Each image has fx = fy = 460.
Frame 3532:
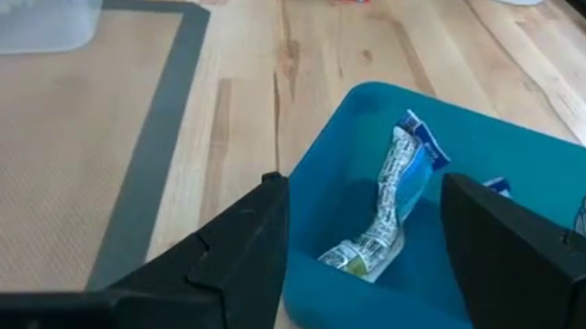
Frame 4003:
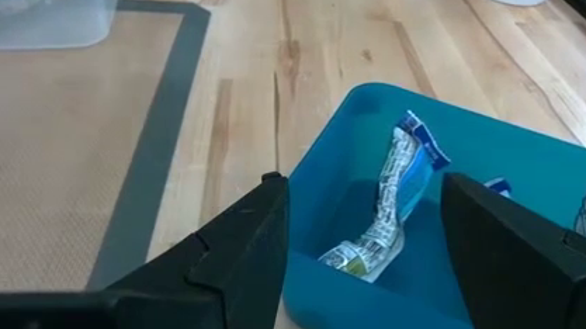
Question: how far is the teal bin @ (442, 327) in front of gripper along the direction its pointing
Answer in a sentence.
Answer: Moving straight along its axis, the tool tip reaches the level of the teal bin @ (442, 327) after 32 mm.

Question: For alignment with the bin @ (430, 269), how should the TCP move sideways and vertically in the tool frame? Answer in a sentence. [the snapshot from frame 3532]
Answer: The alignment correction needed for the bin @ (430, 269) in the tool frame is 43 mm right and 106 mm down.

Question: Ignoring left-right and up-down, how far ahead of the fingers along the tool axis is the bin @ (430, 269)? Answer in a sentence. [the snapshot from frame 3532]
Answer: Projected onto the approach axis, the distance from the fingertips to the bin @ (430, 269) comes to 107 mm.

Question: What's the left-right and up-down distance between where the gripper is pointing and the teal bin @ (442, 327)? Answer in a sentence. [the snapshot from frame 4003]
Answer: Lining the jaws up with the teal bin @ (442, 327) requires a translation of 29 mm right and 72 mm down.

